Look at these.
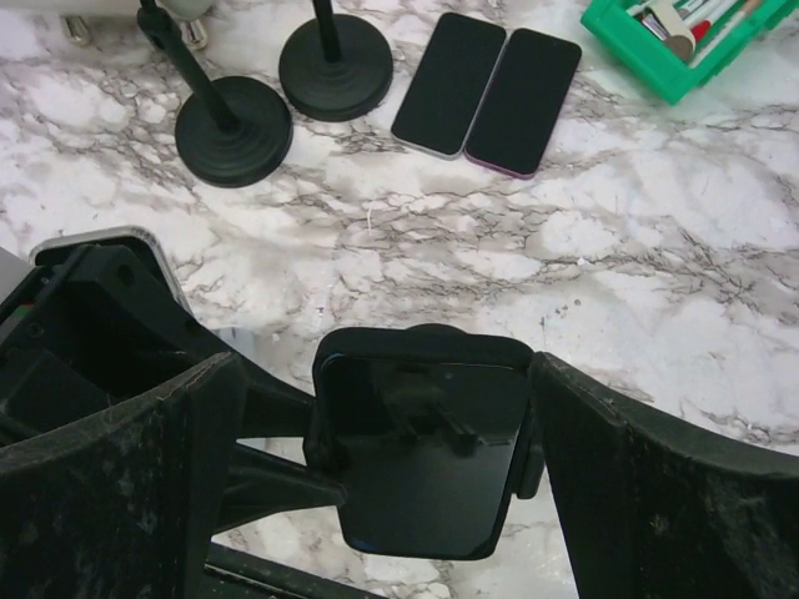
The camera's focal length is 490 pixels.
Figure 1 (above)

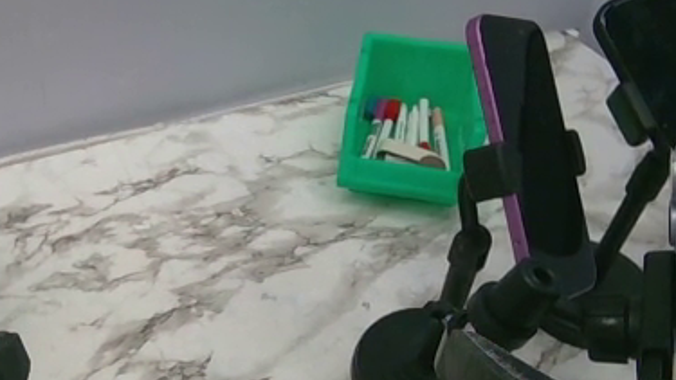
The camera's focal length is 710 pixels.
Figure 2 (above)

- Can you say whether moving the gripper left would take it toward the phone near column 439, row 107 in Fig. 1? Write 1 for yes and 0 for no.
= 0
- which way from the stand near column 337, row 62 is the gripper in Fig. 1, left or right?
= right
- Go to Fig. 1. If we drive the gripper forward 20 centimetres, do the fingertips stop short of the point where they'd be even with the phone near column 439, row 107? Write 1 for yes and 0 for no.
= 1
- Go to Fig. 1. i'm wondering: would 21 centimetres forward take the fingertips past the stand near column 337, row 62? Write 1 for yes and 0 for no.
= 0
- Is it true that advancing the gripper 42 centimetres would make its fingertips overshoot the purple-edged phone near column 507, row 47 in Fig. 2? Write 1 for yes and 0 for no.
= 1
